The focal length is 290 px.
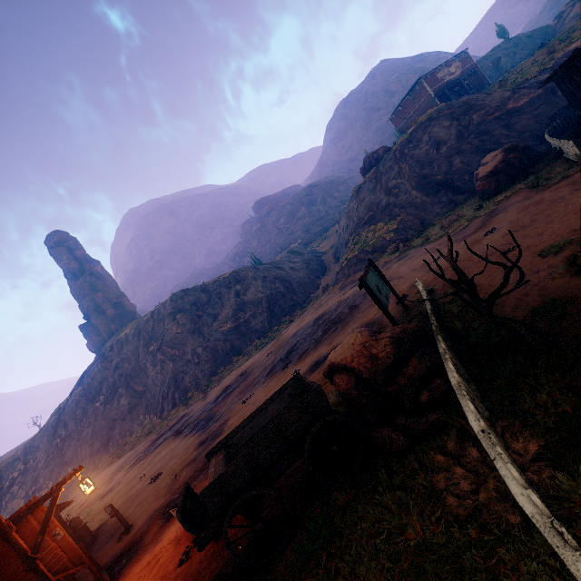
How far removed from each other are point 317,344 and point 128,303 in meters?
60.5

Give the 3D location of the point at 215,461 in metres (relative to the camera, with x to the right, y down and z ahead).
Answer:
(-1.52, 3.47, 5.88)

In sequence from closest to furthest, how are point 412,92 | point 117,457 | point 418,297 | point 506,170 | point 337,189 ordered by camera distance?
point 418,297
point 506,170
point 117,457
point 412,92
point 337,189

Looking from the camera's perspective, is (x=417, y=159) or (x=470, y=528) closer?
(x=470, y=528)

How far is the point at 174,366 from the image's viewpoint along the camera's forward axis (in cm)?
3525

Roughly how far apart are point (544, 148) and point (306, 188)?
181 feet

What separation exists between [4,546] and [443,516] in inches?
388

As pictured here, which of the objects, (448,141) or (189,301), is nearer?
(448,141)

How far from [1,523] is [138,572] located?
3.41 meters

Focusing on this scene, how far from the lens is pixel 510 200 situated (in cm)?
1437

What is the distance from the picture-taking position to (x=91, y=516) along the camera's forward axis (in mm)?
15484

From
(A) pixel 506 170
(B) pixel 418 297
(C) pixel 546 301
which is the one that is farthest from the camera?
(A) pixel 506 170

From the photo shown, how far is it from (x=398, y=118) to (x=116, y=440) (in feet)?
197

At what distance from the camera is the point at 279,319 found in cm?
3366

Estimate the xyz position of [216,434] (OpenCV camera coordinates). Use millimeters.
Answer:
(-3402, 6617, 13359)

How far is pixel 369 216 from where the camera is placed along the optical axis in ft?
102

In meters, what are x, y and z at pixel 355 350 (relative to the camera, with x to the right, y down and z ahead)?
(1.22, 1.14, 5.47)

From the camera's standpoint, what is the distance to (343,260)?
3002 centimetres

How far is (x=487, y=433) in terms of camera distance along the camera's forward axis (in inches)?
117

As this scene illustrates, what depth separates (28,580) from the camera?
22.6ft

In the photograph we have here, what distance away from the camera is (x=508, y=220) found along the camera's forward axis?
1182 cm

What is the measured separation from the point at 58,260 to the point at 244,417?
69022 mm
